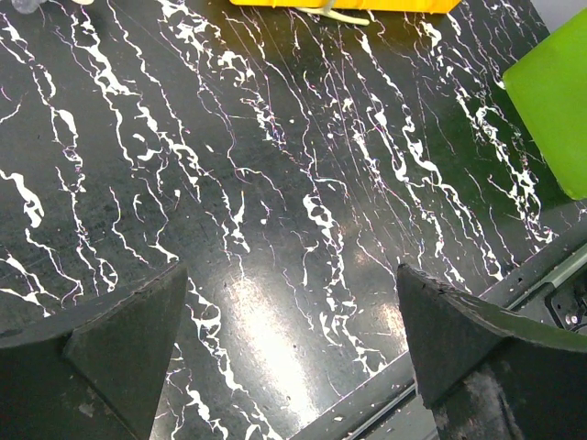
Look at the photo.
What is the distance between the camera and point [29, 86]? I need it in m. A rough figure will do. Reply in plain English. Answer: Approximately 0.33 meters.
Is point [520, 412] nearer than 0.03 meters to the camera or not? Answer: No.
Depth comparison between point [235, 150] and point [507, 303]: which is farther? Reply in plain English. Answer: Looks like point [507, 303].
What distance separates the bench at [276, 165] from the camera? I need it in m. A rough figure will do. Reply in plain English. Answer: 0.39 meters from the camera.
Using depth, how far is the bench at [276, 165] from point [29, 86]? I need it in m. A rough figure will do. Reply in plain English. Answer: 0.25 meters or so.
